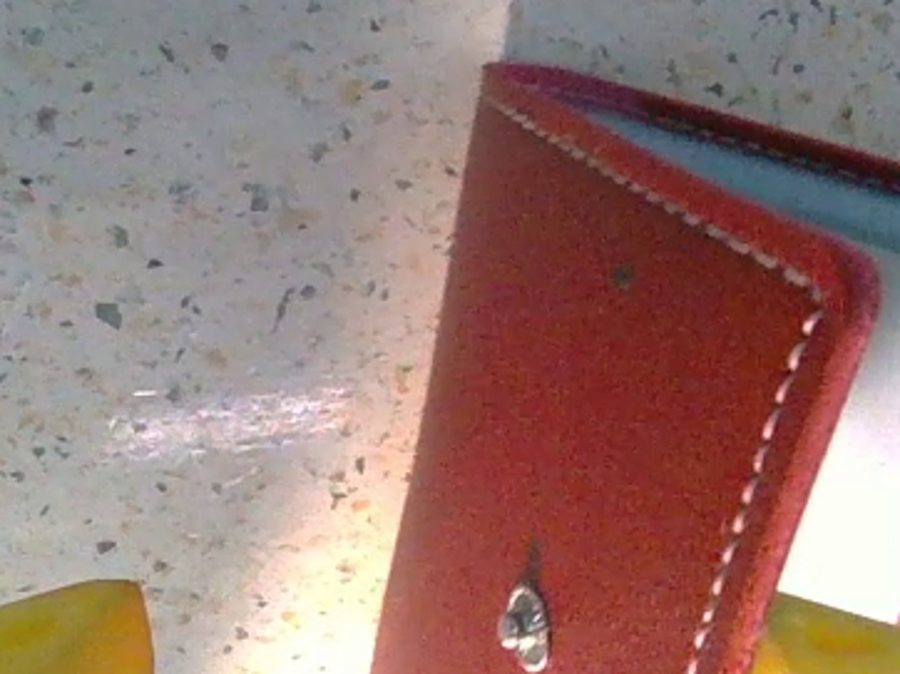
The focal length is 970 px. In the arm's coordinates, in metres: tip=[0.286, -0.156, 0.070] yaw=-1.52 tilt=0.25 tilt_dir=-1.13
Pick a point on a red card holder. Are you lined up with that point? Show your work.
Red card holder: pixel (607, 508)
Going straight down, the gripper lands at: (332, 365)
Gap right in the picture ≈ 0.020 m
Gap up in the picture ≈ 0.008 m (measured in the arm's xy plane; from this camera angle, the point appears below the landing spot)
Picture right, in the arm's axes = (cos(yaw), sin(yaw)) = (cos(-1.52), sin(-1.52)) = (0.051, -0.999)
Picture up, in the arm's axes = (-sin(yaw), cos(yaw)) = (0.999, 0.051)
Move = gap right * picture right + gap up * picture up = 0.020 * (0.051, -0.999) + 0.008 * (0.999, 0.051) = (0.009, -0.020) m
New position = tip + move = (0.286, -0.156) + (0.009, -0.020) = (0.295, -0.176) m
Distance to move = sqrt(0.009^2 + (-0.020)^2) = 0.022 m
Lined up (within 0.02 m)? 0.022 >= 0.02, so no
